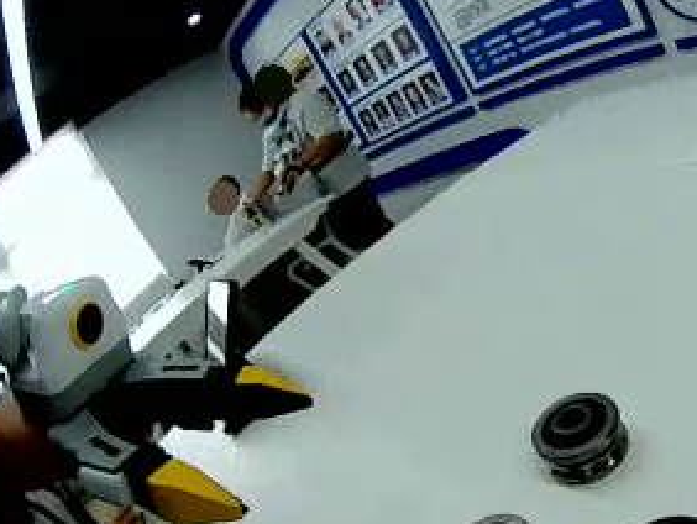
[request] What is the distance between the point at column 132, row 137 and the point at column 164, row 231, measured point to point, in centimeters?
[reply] That's roughly 89.8 centimeters.
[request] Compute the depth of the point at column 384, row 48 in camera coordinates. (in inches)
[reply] Close to 126.0 inches.
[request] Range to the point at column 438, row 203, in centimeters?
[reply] That's 84.9 centimeters.
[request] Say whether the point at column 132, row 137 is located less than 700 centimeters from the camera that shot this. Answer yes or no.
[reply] yes
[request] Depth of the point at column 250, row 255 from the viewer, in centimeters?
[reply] I'd say 223.0 centimeters.
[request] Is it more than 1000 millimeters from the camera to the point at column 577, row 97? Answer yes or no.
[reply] yes
